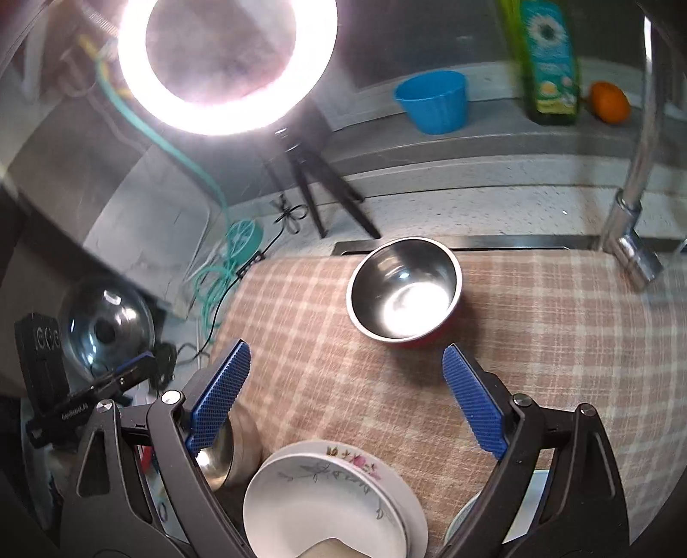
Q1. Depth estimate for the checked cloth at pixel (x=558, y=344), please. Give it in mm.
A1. 176 mm

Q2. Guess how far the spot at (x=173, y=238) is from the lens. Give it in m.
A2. 0.531 m

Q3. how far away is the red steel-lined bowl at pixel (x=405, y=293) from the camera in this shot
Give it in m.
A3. 0.266 m

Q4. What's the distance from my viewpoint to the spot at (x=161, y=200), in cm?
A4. 49.6 cm

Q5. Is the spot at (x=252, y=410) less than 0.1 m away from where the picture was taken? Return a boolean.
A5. false

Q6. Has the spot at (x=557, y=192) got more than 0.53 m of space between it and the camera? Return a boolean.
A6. false

